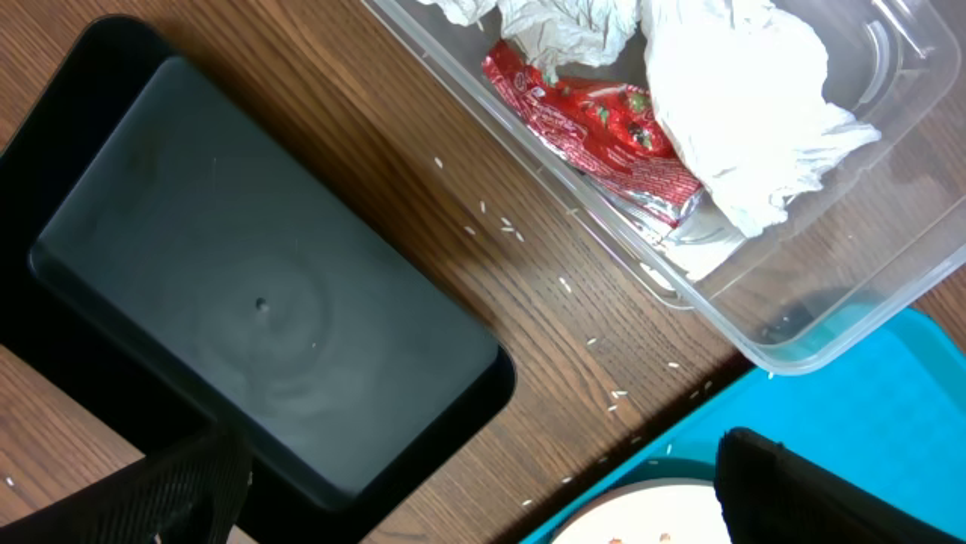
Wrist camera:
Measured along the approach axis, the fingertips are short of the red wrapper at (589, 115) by 171 mm.
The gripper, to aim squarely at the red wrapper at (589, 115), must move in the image up.
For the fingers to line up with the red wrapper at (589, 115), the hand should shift 50 mm to the right.
